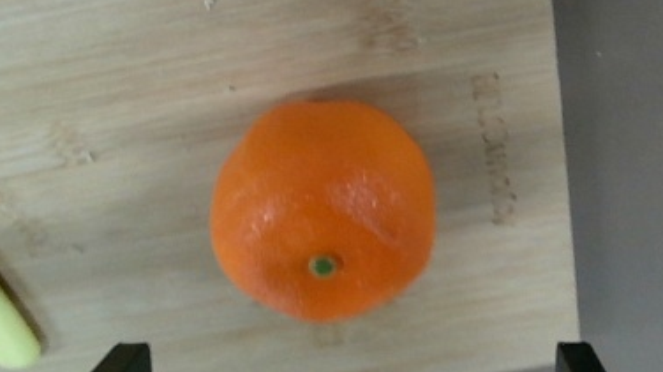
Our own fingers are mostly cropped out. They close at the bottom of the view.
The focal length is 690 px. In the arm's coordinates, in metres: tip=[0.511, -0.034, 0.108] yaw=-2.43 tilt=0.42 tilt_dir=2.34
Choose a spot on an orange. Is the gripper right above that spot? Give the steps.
Orange: pixel (325, 196)
Where the gripper would land: (358, 235)
Offset right in the picture: about -0.009 m
Offset up in the picture: about 0.012 m
Picture right, in the arm's axes = (cos(yaw), sin(yaw)) = (cos(-2.43), sin(-2.43)) = (-0.757, -0.653)
Picture up, in the arm's axes = (-sin(yaw), cos(yaw)) = (0.653, -0.757)
Move = offset right * picture right + offset up * picture up = -0.009 * (-0.757, -0.653) + 0.012 * (0.653, -0.757) = (0.015, -0.003) m
Target = tip + move = (0.511, -0.034) + (0.015, -0.003) = (0.526, -0.037) m
Distance to move = sqrt(0.015^2 + (-0.003)^2) = 0.015 m
Lined up (within 0.02 m)? 0.015 < 0.02, so yes
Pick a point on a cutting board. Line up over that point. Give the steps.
Cutting board: pixel (73, 55)
Where the gripper would land: (358, 235)
Offset right in the picture: about -0.096 m
Offset up in the picture: about 0.037 m
Picture right, in the arm's axes = (cos(yaw), sin(yaw)) = (cos(-2.43), sin(-2.43)) = (-0.757, -0.653)
Picture up, in the arm's axes = (-sin(yaw), cos(yaw)) = (0.653, -0.757)
Move = offset right * picture right + offset up * picture up = -0.096 * (-0.757, -0.653) + 0.037 * (0.653, -0.757) = (0.097, 0.035) m
Target = tip + move = (0.511, -0.034) + (0.097, 0.035) = (0.608, 0.001) m
Distance to move = sqrt(0.097^2 + 0.035^2) = 0.103 m
Already lined up (within 0.02 m)? 0.103 >= 0.02, so no
